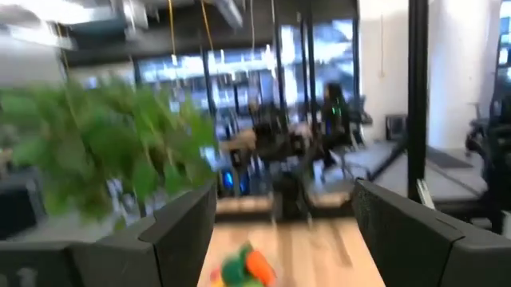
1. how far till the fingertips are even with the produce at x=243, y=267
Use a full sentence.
Moving straight along its axis, the tool tip reaches the level of the produce at x=243, y=267 after 29.3 centimetres.
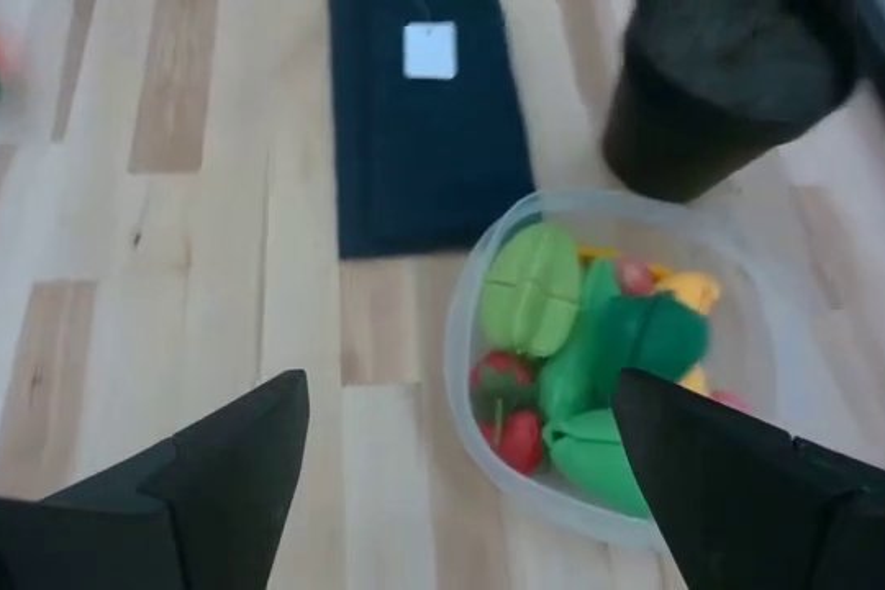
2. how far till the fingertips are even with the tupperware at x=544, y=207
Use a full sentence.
Moving straight along its axis, the tool tip reaches the level of the tupperware at x=544, y=207 after 20.3 centimetres.
